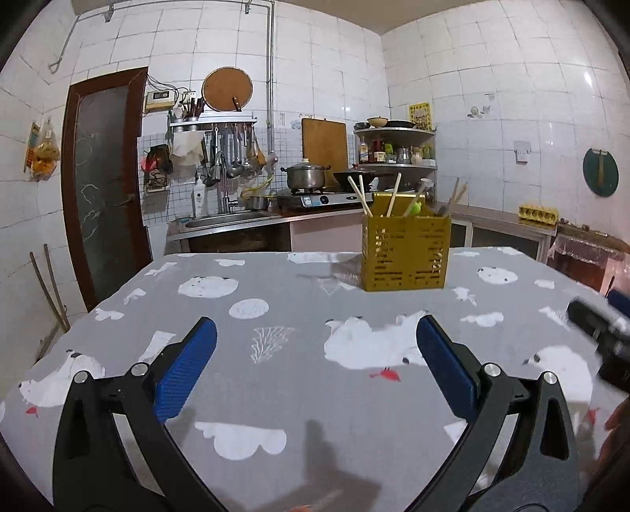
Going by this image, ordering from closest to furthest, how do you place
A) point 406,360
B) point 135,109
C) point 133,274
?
point 406,360
point 135,109
point 133,274

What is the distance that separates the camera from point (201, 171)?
1.396 metres

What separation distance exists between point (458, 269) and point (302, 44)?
2129 mm

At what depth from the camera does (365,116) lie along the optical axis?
2.025 m

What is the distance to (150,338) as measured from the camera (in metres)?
0.261

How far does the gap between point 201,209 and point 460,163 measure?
79.83 inches

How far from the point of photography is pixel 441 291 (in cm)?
38.3

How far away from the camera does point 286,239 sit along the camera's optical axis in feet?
4.198

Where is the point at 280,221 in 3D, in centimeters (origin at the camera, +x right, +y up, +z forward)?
(-17.1, 14.4, 118.4)

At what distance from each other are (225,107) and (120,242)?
3.789ft

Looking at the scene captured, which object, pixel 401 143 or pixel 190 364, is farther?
pixel 401 143

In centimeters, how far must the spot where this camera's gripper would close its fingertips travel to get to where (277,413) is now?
12.0

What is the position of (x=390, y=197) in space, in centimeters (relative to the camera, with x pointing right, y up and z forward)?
(14.1, 10.1, 43.7)

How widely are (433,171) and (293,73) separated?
147.7cm

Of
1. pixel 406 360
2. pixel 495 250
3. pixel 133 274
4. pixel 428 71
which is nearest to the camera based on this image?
pixel 406 360

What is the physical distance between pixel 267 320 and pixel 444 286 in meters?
0.315

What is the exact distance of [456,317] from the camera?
0.994 feet

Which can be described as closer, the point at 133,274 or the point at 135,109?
the point at 135,109

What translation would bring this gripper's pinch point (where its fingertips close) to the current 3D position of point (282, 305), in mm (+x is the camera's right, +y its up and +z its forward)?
(-50, -49, 236)

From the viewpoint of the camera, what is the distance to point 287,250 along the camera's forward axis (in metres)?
1.299

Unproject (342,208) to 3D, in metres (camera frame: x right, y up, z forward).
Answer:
(0.165, 0.261, 1.457)

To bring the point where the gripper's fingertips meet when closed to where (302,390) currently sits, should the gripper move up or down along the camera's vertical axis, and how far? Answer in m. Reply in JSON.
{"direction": "down", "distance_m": 0.097}

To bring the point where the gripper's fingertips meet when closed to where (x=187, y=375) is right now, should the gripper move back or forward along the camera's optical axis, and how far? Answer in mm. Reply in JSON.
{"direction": "back", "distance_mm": 55}

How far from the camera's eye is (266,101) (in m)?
1.527

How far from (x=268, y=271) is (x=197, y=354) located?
41.1 centimetres

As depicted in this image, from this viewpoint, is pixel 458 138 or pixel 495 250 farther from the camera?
pixel 458 138

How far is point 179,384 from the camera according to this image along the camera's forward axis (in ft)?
0.224
